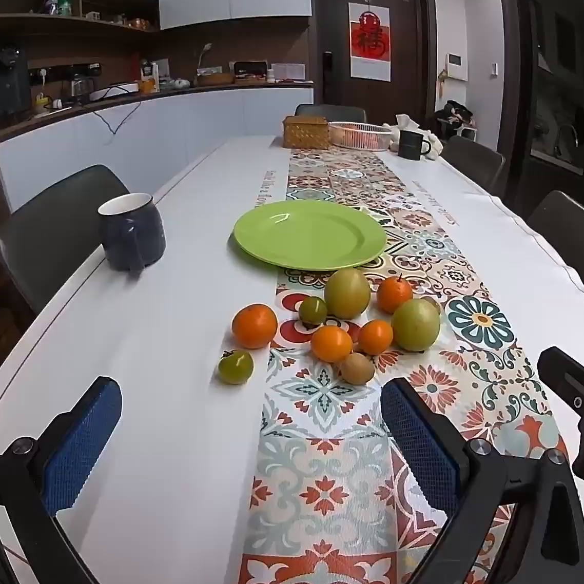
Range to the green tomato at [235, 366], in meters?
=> ~0.250 m
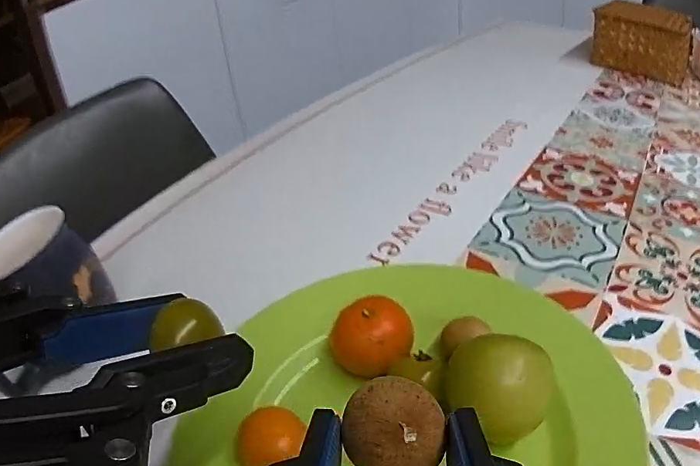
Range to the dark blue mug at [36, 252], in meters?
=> ~0.220 m
